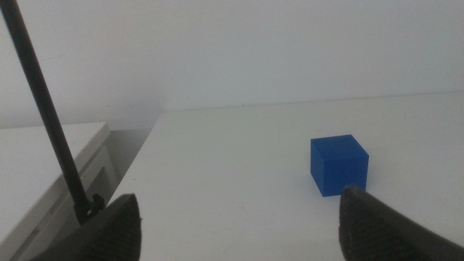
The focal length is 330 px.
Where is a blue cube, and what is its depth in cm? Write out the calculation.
Position in the image: (338, 164)
Opposite edges: (310, 168), (367, 162)
Apparent size = √((367 − 310)² + (168 − 162)²) = 57 px
Actual size ≈ 6.9 cm
Distance from the camera = focal length × actual size / apparent size = 330 × 6.9 / 57 = 39.9 cm
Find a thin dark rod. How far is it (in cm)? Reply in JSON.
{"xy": [47, 115], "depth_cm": 43.0}
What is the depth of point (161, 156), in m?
0.51
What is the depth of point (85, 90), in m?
0.66
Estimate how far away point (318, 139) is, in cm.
40.4
